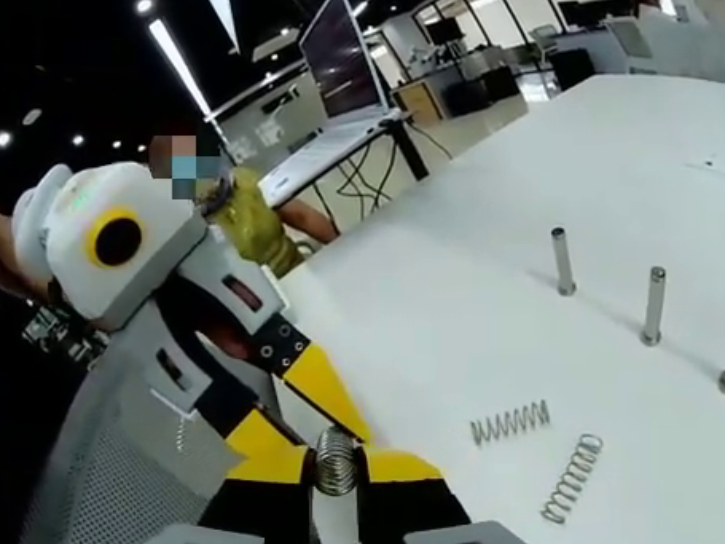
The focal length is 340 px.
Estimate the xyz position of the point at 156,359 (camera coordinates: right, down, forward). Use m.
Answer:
(-0.097, 0.040, 0.135)

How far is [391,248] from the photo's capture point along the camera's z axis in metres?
0.47

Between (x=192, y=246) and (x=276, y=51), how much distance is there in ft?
20.34

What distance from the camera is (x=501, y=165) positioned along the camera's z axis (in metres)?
0.52

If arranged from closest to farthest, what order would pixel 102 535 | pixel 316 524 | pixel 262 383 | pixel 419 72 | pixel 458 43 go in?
pixel 102 535 → pixel 316 524 → pixel 262 383 → pixel 458 43 → pixel 419 72

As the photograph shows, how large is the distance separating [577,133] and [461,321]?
46.5 centimetres

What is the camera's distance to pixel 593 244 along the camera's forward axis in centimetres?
27.2

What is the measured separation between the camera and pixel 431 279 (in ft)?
1.20

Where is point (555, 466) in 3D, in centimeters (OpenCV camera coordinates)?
(11.6, 10.8, 14.8)

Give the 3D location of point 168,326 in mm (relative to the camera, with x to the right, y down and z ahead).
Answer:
(-95, 25, 144)

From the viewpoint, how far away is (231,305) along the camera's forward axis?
0.15 metres

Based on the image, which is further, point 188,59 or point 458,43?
point 458,43

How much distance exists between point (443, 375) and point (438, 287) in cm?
11.5

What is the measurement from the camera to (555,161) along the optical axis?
0.44 metres

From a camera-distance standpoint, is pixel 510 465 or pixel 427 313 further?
pixel 427 313

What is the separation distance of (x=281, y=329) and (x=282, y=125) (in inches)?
239.52

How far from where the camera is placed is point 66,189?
10.5 centimetres

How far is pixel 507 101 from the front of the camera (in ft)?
13.50

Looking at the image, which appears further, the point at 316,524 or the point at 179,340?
the point at 316,524

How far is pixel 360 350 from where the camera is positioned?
0.33m

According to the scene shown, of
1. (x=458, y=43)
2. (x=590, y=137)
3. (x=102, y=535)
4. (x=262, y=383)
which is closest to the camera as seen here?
(x=102, y=535)

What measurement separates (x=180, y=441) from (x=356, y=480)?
230 mm

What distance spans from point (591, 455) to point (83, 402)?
0.36 m
